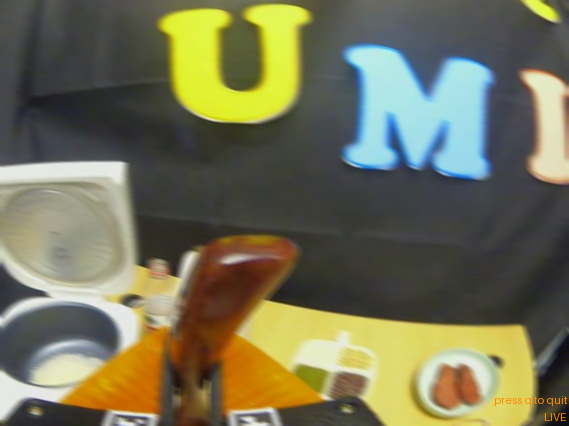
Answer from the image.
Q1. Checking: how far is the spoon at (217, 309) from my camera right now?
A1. I'd say 7.7 cm.

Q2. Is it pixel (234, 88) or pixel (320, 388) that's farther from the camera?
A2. Pixel (234, 88), by depth.

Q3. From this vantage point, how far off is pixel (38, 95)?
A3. I'd say 58.4 cm.

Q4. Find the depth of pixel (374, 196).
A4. It's roughly 68.0 cm from the lens.

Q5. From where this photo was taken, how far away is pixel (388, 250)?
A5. Somewhere near 71.1 cm.

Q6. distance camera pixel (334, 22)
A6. About 55.1 cm.

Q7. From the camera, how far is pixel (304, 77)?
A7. Somewhere near 60.1 cm.

